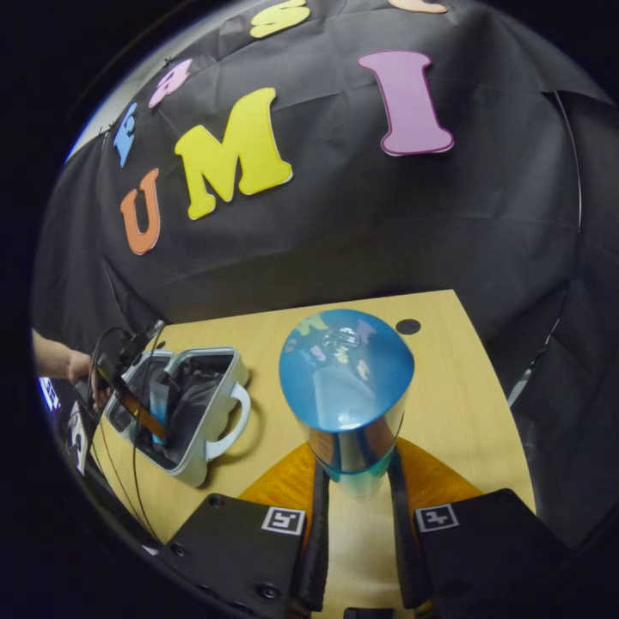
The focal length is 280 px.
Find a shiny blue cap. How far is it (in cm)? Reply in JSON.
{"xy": [346, 370], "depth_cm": 7.1}
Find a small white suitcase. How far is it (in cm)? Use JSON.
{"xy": [210, 434], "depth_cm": 42.0}
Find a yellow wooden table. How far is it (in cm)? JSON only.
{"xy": [468, 412], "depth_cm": 42.5}
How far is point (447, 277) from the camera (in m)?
0.744
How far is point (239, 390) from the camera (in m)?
0.500
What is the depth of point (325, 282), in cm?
77.7
